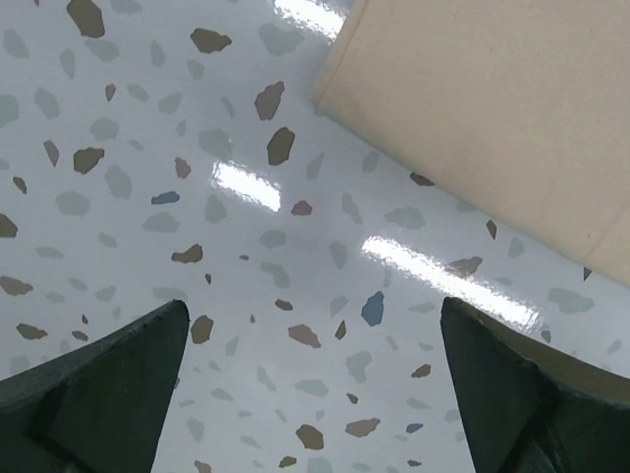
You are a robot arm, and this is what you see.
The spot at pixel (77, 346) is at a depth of 27.8 centimeters.
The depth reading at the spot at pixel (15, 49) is 22.7 centimeters.
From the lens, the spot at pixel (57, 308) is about 27.1 centimeters away.
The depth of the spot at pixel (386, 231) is 23.2 centimeters.
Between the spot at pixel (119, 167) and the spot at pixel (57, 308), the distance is 10.0 centimeters.
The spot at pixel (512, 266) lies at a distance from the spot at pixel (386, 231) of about 7.1 centimeters.
